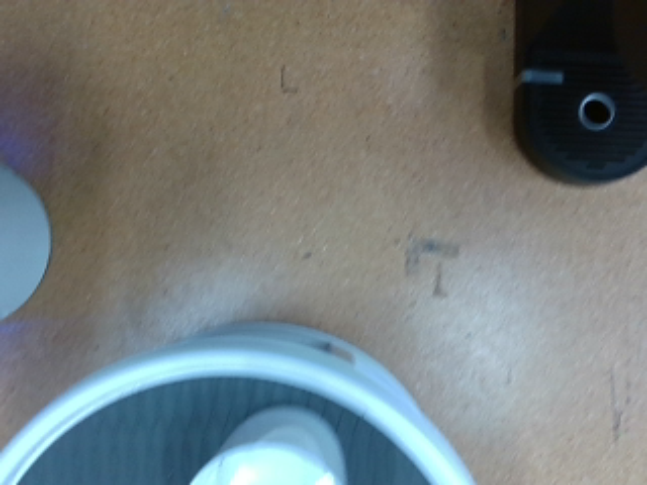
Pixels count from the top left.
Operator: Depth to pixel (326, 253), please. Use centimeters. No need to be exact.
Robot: Approx. 52cm.
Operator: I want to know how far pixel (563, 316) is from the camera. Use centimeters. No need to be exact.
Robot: Approx. 52cm.
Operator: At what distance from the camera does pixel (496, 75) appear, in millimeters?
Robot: Approx. 534mm.
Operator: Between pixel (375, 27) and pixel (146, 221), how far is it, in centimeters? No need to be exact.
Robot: Approx. 26cm.
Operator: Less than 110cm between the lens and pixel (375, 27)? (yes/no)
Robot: Yes.
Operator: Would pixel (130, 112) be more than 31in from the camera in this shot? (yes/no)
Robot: No.
